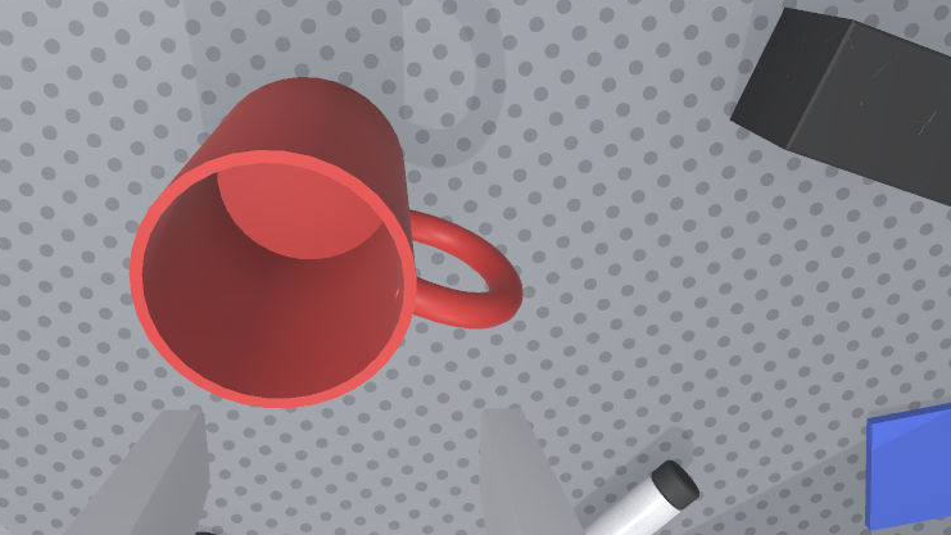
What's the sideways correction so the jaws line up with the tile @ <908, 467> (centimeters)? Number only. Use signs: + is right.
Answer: 22.3
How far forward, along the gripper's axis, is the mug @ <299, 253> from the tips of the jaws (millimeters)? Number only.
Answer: 166
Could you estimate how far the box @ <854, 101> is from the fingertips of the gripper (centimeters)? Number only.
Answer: 19.4
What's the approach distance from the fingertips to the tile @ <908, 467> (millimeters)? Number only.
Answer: 175
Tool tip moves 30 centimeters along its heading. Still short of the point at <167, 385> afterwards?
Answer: no
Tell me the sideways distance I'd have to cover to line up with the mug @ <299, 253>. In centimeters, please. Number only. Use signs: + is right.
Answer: -2.7
